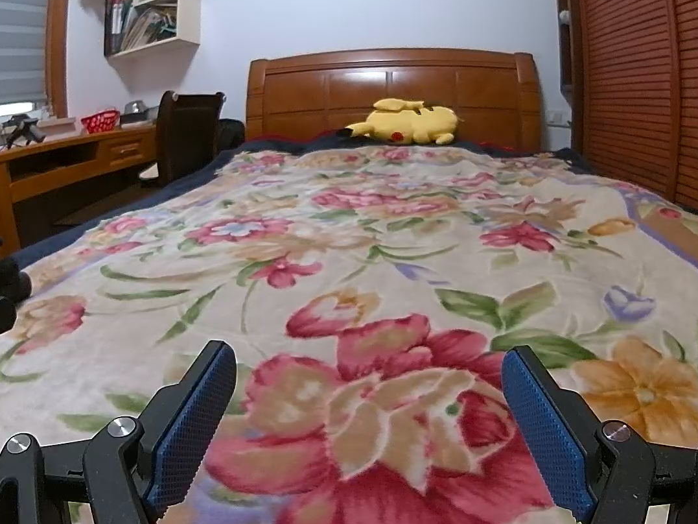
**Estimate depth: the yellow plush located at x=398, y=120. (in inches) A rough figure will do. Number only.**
66

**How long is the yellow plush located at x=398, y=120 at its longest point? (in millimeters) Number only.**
390

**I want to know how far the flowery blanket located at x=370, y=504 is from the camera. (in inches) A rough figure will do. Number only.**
8

